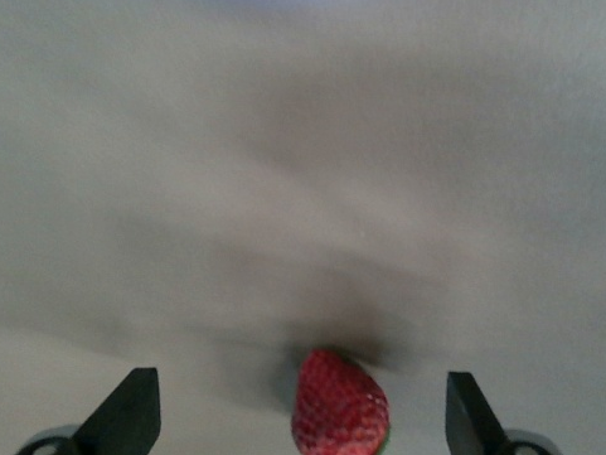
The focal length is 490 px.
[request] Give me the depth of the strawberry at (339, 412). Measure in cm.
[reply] The range from the camera to the strawberry at (339, 412) is 14.8 cm.
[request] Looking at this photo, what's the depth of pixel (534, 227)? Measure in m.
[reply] The z-distance from the camera to pixel (534, 227) is 0.139 m.
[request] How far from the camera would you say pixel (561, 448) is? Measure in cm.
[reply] The depth of pixel (561, 448) is 17.3 cm.
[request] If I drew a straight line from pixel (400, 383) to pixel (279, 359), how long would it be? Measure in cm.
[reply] distance from pixel (400, 383) to pixel (279, 359) is roughly 4.3 cm
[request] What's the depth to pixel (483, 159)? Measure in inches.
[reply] The distance between the lens and pixel (483, 159) is 5.2 in.
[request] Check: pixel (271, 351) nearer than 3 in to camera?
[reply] No.
